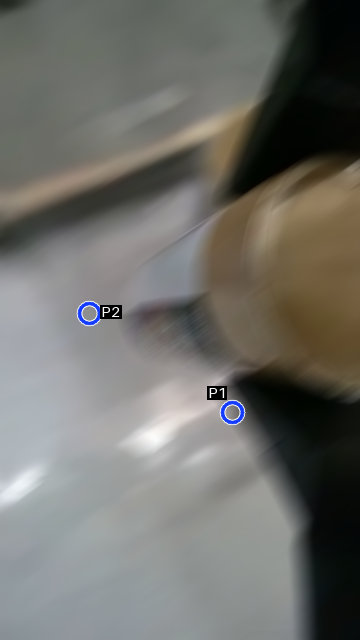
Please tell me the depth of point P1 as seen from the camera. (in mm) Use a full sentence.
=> The camera sees point P1 at a depth of 257 mm.
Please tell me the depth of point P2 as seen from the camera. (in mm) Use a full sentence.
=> From the viewpoint of this photo, point P2 is 260 mm away.
